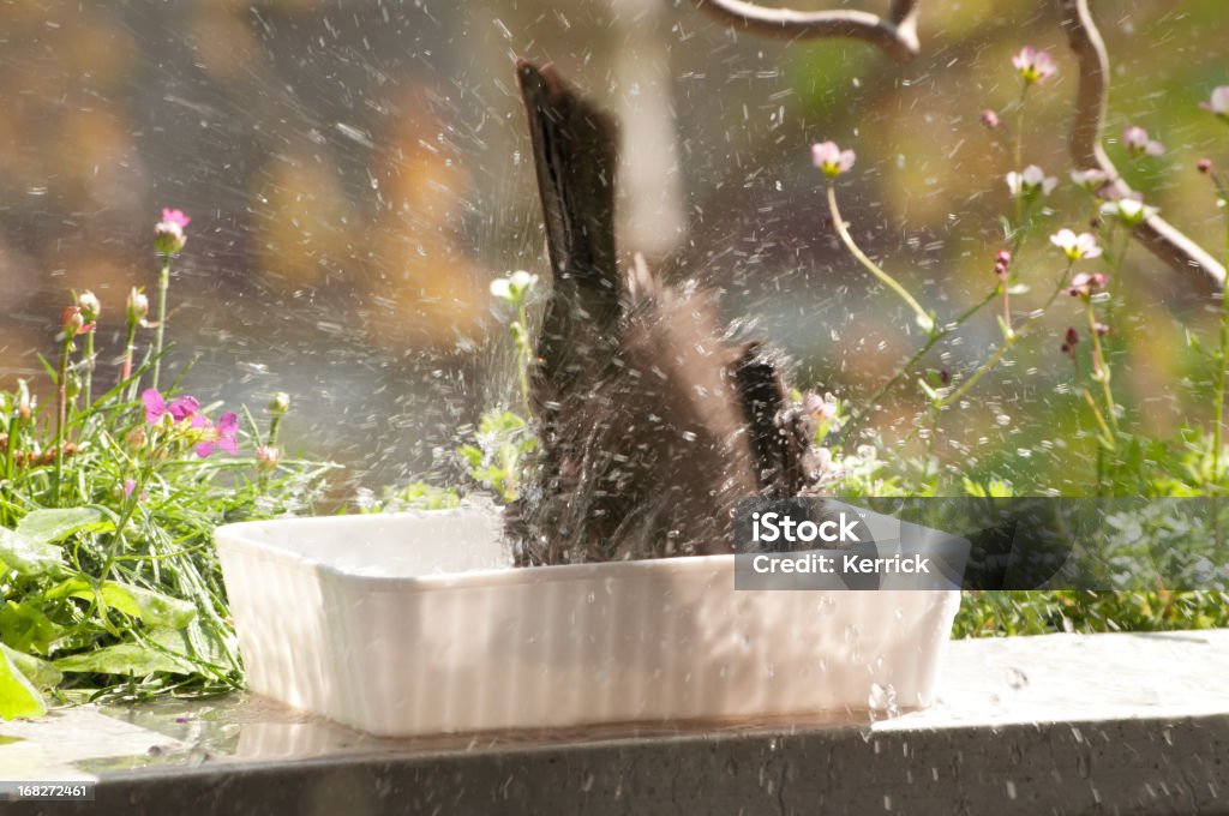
- How far apart are the flower stem located at 61,411 and the white ceramic dish located at 550,631 in real space, point to point, in mm? No need to be exact.
= 289
- Measure the straight-line distance from the green leaf located at 131,601 to the dark bird located at 636,378. [mm] No need to be exact.
= 216
- What's the z-distance of the dark bird from the camera, in mm? No need to be exact.
= 765
- In this picture, how far from the camera is the white ceramic dish, in mm? No need to be exact.
= 722
